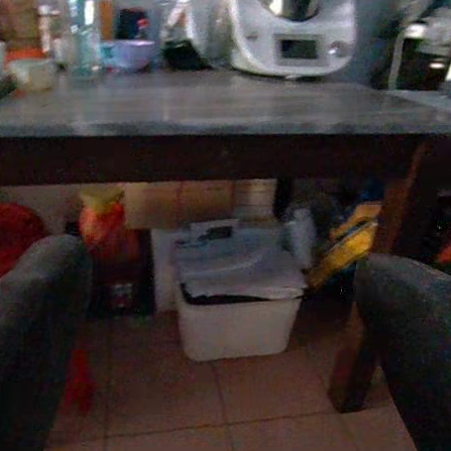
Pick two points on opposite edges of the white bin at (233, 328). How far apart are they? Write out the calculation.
Actual size ≈ 30.7 cm
Edges: (177, 322), (290, 334)
Size in pixels = sqrt((290 - 177)^2 + (334 - 322)^2) = 114 px
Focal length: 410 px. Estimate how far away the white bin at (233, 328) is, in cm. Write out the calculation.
Distance from the camera = focal length * actual size / size in pixels = 410 * 30.7 / 114 = 110.4 cm
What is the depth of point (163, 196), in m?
1.089
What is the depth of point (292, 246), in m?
1.175
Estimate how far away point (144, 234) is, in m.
1.195
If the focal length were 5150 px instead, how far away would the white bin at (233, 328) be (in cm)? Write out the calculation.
Distance from the camera = focal length * actual size / size in pixels = 5150 * 30.7 / 114 = 1386.9 cm
